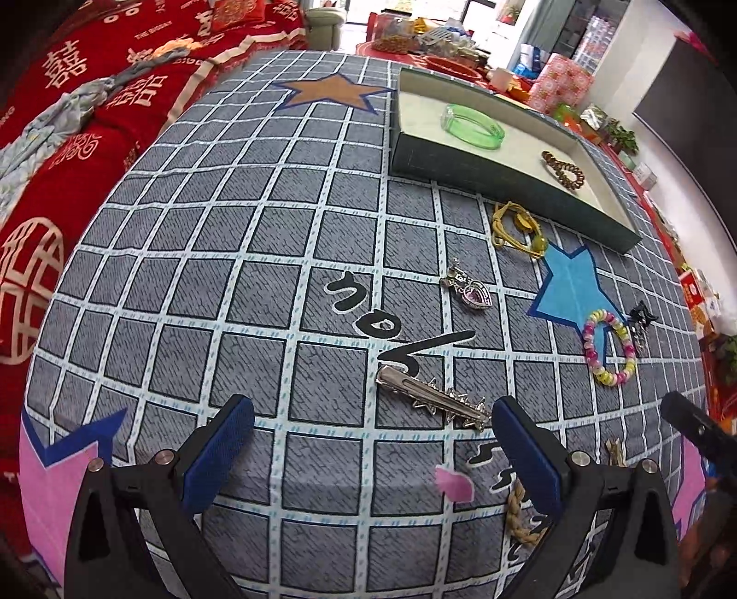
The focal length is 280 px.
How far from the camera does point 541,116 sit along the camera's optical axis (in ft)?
0.902

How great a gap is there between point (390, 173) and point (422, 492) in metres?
0.206

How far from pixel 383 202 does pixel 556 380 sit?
161 mm

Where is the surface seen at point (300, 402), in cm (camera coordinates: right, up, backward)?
(-3.2, -3.9, -12.0)

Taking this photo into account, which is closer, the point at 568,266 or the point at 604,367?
the point at 604,367

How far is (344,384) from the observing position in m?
0.127

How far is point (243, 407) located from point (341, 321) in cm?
6.3

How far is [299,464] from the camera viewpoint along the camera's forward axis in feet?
0.354

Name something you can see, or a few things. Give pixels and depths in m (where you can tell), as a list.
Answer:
- green bangle [471, 126]
- yellow cord bracelet [517, 227]
- heart pendant [469, 287]: 0.156 m
- brown coil hair tie [563, 170]
- silver star hair clip [433, 403]: 0.125 m
- dark green tray [465, 170]: 0.184 m

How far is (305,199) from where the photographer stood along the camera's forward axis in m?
0.169

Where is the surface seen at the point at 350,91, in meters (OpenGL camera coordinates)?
(-0.026, 0.266, -0.260)

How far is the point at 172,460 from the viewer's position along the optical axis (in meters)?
0.061

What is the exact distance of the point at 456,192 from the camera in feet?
0.651

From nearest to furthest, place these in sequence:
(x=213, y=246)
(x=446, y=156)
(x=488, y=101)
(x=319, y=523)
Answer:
(x=319, y=523)
(x=213, y=246)
(x=446, y=156)
(x=488, y=101)

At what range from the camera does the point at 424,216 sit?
18.0 cm

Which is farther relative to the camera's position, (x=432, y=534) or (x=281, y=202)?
(x=281, y=202)

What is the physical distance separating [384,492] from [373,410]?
0.126 feet

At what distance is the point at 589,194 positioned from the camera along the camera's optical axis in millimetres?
265
